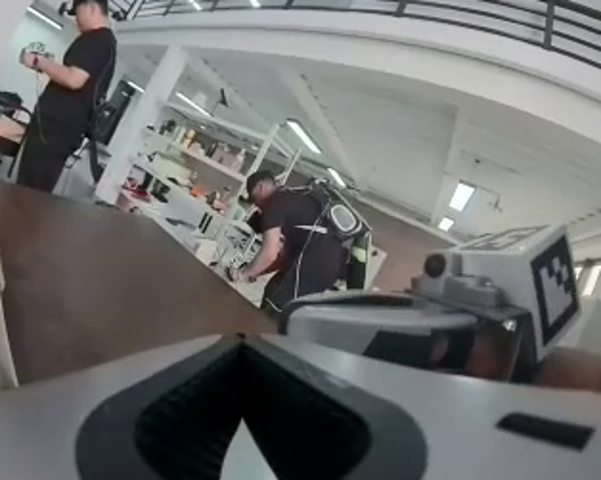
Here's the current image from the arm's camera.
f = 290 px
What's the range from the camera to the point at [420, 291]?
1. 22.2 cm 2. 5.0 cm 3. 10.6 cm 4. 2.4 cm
1
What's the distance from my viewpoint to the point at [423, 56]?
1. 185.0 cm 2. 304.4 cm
1
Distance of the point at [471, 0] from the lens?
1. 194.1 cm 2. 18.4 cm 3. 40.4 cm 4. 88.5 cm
1
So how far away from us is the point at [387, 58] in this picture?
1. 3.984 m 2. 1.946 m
2
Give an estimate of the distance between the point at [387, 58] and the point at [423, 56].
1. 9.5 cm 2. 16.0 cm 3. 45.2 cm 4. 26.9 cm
4
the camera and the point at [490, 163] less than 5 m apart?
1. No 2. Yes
2
